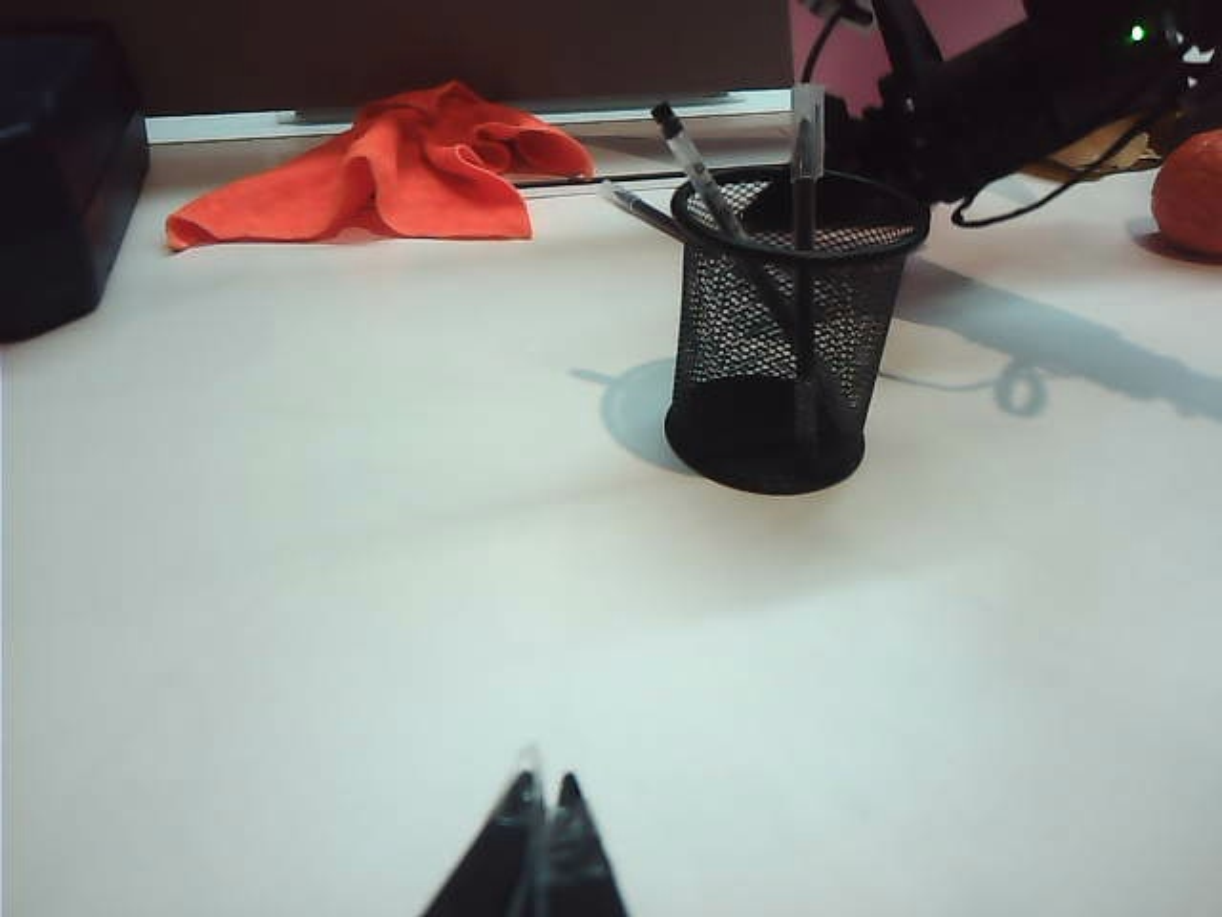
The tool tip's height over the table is 0.122 m.
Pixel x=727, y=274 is 0.083 m above the table.
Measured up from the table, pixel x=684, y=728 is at 0.000 m.
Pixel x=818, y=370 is 0.051 m above the table.
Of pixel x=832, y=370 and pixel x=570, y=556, pixel x=832, y=370 is higher.
